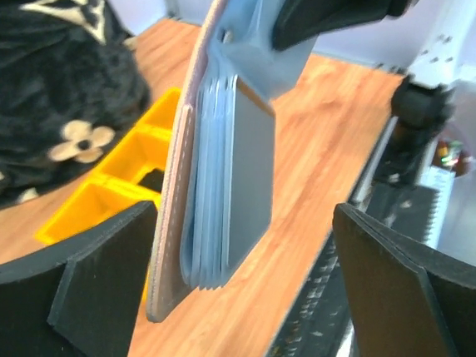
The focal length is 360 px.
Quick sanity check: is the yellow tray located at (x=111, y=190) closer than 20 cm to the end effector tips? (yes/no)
No.

